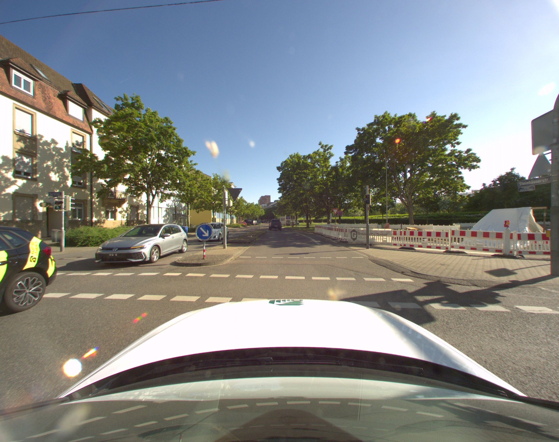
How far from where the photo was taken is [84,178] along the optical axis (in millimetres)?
22100

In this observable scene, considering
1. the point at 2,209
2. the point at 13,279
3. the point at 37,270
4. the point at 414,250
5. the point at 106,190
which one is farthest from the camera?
the point at 106,190

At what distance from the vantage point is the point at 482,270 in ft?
20.0

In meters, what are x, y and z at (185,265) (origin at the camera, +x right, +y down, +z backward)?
(-3.30, 1.53, -7.04)

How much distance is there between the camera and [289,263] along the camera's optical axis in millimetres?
7448

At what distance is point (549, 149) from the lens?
580 centimetres

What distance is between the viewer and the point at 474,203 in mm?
44370

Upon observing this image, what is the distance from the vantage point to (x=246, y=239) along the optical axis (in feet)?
49.0

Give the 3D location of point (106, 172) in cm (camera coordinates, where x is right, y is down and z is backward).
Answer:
(-1497, -394, -1770)

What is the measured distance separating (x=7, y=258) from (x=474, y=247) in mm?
14685

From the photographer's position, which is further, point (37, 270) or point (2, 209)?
point (2, 209)

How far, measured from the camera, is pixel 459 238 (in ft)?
54.6

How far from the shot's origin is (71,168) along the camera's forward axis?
2064cm

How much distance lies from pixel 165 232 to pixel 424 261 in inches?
388

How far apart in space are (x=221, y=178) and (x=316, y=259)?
39861mm

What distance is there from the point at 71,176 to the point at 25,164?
3.57 m

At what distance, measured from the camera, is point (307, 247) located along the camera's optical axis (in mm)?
12041

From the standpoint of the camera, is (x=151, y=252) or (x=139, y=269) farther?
(x=151, y=252)

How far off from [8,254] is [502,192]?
3751 centimetres

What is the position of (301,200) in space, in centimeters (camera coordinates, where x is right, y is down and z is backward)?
(319, -331, -3612)

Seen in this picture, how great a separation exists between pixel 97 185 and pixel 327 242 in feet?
85.2

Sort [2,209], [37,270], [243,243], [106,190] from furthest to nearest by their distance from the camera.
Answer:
[106,190], [2,209], [243,243], [37,270]

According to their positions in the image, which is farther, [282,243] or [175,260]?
[282,243]
